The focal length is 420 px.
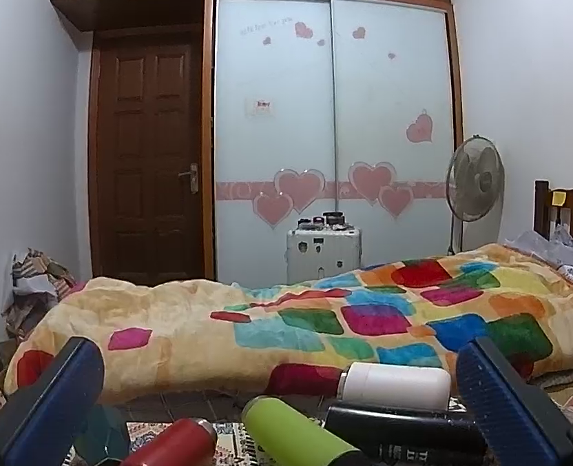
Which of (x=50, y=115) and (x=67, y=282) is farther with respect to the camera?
(x=50, y=115)

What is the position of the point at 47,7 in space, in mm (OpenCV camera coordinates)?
(-1454, -1360, 2014)

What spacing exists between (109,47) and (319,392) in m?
2.91

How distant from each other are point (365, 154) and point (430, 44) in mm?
844

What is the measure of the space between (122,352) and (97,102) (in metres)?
2.53

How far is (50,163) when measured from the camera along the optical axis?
2.30 metres

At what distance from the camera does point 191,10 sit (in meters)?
2.48

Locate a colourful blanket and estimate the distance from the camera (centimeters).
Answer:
[349, 320], 98.9 centimeters

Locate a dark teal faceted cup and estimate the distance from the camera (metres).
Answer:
[102,442], 0.377 metres

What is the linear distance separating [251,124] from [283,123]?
0.596 ft

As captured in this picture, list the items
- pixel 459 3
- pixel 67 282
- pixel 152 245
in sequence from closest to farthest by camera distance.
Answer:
pixel 67 282
pixel 459 3
pixel 152 245

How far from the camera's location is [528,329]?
910mm

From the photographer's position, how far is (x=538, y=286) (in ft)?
3.59

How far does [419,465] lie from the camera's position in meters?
0.41

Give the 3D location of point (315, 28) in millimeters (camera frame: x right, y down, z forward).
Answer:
(170, -1192, 2275)

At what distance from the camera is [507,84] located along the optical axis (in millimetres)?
1890

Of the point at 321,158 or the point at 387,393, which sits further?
the point at 321,158

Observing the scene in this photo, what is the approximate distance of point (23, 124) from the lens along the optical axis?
6.228ft

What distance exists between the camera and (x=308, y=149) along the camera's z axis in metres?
2.35

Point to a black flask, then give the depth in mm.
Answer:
[408, 434], 406 mm
